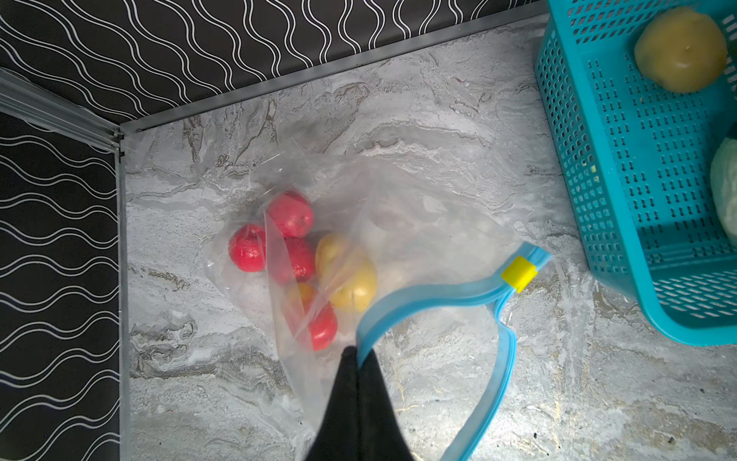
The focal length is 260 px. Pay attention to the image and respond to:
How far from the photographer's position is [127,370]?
36.6 cm

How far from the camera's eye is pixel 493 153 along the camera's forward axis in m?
0.35

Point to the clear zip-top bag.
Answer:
[419,223]

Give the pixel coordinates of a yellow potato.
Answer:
(350,275)

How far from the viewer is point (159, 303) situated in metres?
0.38

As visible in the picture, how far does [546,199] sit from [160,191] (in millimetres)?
558

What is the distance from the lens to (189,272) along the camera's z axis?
377mm

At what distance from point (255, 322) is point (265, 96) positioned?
0.32 meters

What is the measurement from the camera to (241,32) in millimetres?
358

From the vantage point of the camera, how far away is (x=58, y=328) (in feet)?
1.16

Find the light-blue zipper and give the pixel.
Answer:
(430,304)

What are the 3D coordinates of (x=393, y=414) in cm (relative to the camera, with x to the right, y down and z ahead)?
(0.8, 4.7, 6.5)

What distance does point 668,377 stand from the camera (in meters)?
0.28

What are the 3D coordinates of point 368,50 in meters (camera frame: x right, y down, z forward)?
(0.010, -0.250, 0.418)

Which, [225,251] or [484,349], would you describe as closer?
[484,349]

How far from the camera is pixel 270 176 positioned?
0.38 metres

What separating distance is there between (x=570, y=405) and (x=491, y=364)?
8.9cm

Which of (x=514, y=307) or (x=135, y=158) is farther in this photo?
(x=135, y=158)

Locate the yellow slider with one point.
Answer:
(519, 273)

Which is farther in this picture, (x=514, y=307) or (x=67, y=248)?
(x=67, y=248)

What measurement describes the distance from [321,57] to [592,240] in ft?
1.45
